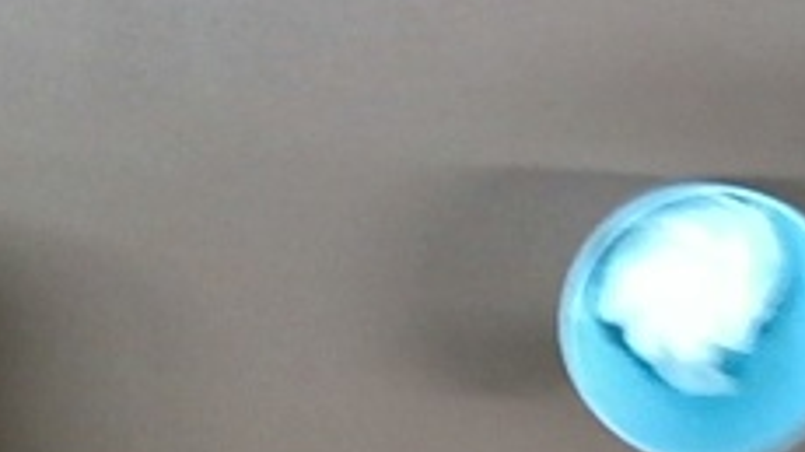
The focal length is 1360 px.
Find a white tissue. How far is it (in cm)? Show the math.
Pixel: (687, 289)
Edge pixels: (648, 366), (735, 198)
Size in pixels = sqrt((735 - 648)**2 + (366 - 198)**2) = 189 px
Physical size ~ 5.6 cm
Depth = focal length * physical size / size in pixels = 1360 * 5.6 / 189 = 40.3 cm
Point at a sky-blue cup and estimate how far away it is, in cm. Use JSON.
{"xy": [799, 373], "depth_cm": 37.8}
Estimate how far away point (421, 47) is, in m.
0.431
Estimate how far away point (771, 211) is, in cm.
37.9
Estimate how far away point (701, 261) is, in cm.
40.1
